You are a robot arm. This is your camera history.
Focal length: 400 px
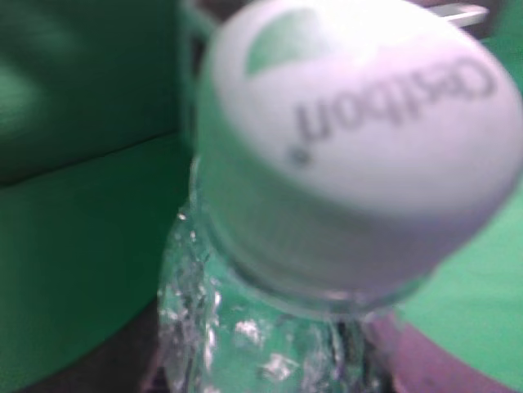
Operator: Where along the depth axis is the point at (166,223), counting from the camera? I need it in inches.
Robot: 20.1 inches.
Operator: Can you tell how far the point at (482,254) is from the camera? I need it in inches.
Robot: 20.2 inches.
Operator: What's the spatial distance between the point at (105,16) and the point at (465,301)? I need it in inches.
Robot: 21.1 inches.
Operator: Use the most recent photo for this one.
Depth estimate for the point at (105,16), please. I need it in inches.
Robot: 19.3 inches.
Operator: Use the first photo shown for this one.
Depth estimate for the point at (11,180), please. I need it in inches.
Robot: 20.9 inches.
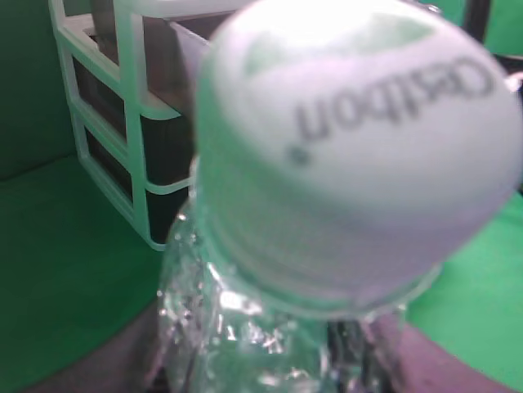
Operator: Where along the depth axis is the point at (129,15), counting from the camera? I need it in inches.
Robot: 13.0 inches.
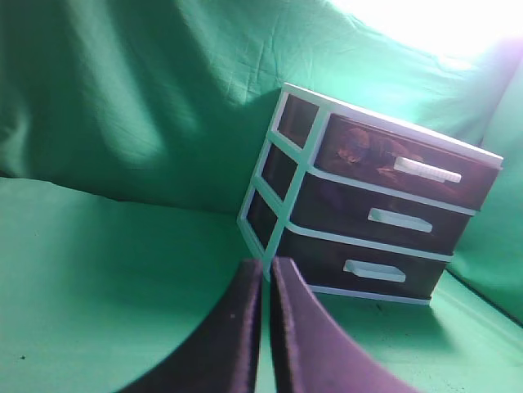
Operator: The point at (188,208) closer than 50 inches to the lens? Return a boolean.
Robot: True
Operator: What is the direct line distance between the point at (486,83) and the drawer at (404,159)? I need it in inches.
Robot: 17.0 inches.
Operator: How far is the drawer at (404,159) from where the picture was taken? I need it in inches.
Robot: 23.5 inches.
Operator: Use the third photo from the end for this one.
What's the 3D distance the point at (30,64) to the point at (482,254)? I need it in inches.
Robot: 23.4 inches.
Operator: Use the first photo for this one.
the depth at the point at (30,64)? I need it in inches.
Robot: 18.5 inches.
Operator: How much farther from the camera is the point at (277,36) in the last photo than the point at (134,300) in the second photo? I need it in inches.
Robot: 10.9 inches.
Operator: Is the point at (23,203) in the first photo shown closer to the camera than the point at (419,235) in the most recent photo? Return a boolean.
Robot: True
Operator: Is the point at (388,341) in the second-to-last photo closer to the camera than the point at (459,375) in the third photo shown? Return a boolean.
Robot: True
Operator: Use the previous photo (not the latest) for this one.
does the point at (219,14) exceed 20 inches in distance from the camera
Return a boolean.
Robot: False
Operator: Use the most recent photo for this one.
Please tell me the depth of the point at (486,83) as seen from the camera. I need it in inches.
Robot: 34.5 inches.
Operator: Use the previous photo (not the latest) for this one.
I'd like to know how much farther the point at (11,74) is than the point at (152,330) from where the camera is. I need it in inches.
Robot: 16.1 inches.
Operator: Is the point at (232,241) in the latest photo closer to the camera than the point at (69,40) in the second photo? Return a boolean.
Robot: False
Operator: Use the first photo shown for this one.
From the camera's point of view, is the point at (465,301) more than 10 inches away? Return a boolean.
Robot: True
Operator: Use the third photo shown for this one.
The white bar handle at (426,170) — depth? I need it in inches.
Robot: 23.8 inches.
